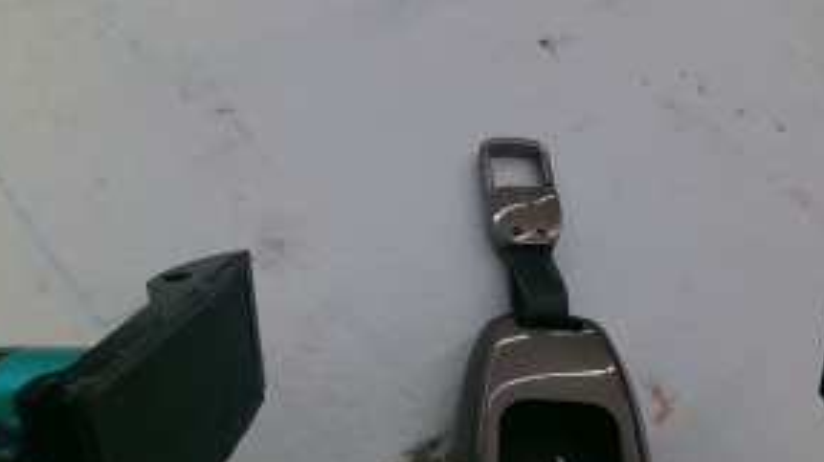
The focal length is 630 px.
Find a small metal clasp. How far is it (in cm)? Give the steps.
Position in the image: (523, 208)
Edge pixels: (487, 196), (552, 188)
Apparent size = sqrt((552 - 487)^2 + (196 - 188)^2) = 65 px
Real size ≈ 2.0 cm
Depth = focal length * real size / apparent size = 630 * 2.0 / 65 = 19.4 cm
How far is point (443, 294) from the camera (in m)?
0.168
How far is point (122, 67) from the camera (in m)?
0.201
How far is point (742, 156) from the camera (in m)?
0.213
